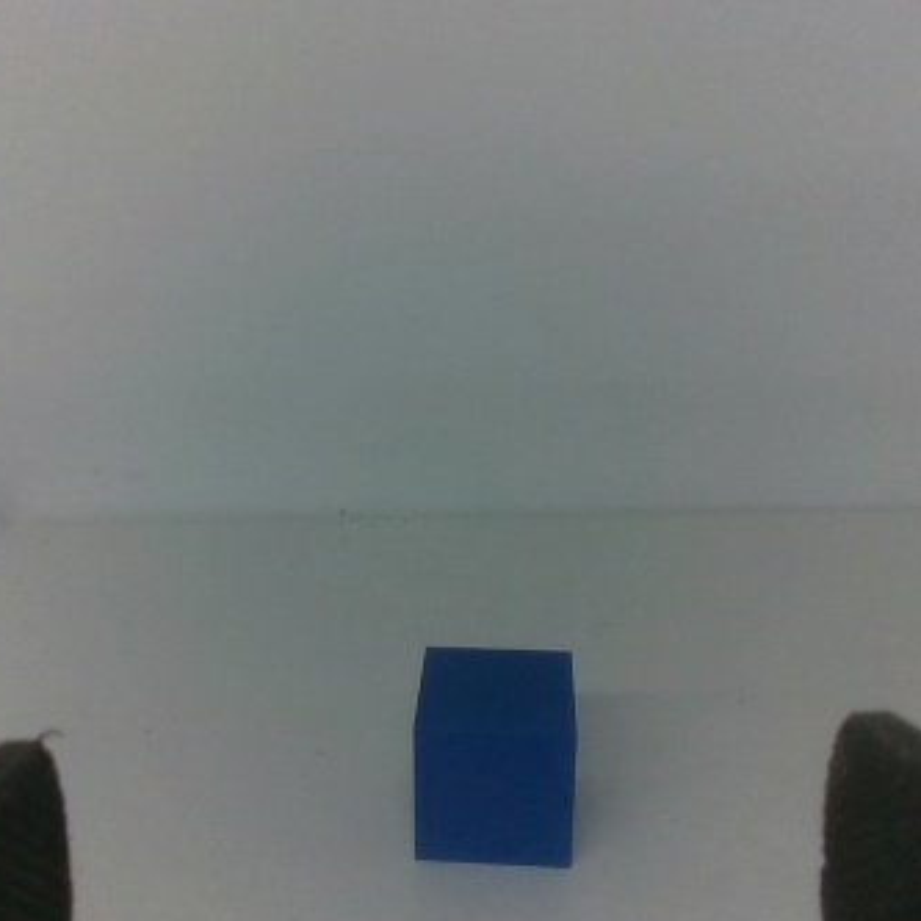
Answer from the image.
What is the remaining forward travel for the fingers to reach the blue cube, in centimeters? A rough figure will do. 23
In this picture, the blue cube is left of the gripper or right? right
